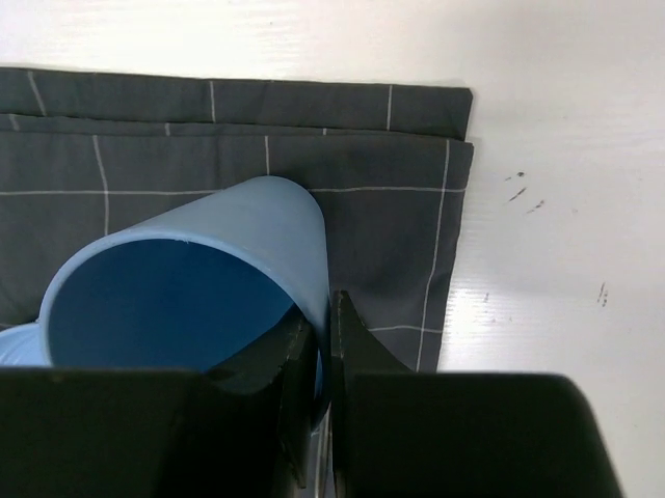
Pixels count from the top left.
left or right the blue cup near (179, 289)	left
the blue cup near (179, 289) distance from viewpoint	175 millimeters
